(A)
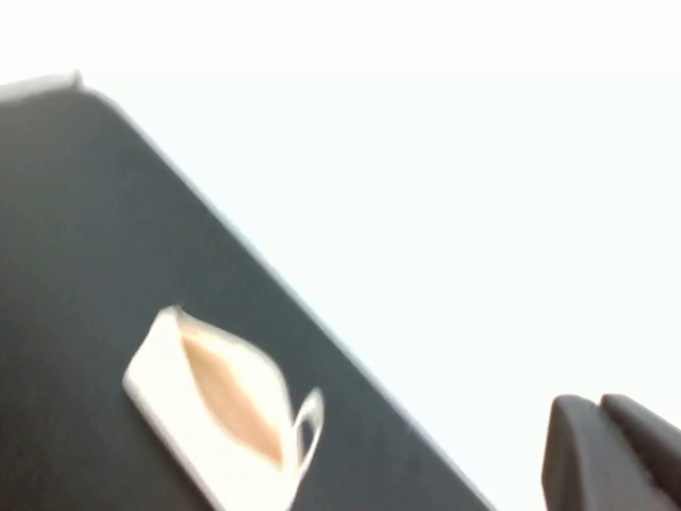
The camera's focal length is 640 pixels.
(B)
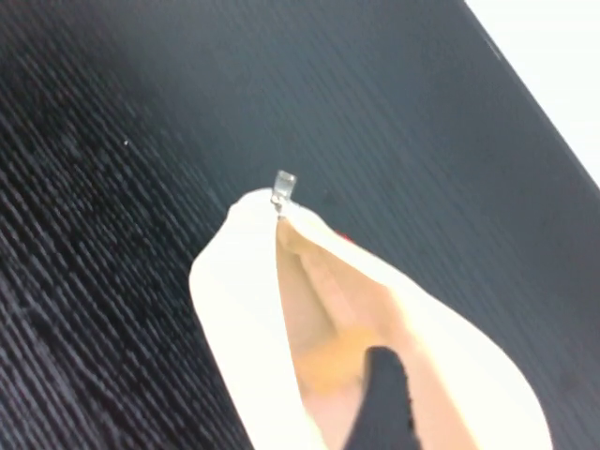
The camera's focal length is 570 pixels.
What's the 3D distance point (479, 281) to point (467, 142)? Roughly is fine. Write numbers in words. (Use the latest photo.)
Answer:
eight centimetres
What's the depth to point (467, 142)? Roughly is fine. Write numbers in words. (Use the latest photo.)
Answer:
thirty-three centimetres
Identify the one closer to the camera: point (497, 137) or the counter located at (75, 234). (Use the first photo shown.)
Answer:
point (497, 137)
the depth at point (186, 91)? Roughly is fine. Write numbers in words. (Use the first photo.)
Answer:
seventy-seven centimetres
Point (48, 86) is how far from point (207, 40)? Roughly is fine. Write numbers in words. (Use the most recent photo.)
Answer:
nine centimetres
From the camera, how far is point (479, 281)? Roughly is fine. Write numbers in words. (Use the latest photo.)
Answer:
thirty-one centimetres
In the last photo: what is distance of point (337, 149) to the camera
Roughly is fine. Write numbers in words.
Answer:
thirty-one centimetres
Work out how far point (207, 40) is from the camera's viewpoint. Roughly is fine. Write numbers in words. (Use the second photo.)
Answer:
thirty-one centimetres
